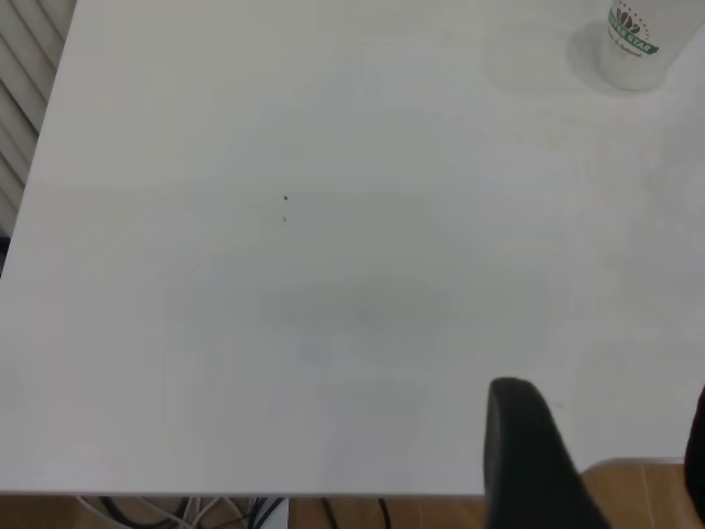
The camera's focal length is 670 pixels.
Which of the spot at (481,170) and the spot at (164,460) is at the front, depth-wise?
spot at (164,460)
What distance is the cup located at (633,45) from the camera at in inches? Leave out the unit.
21.9
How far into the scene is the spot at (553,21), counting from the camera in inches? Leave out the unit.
25.3
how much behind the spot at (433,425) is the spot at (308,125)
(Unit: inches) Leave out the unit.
4.4
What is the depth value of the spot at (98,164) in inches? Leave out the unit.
23.2
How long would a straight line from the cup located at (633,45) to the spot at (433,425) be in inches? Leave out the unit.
13.7
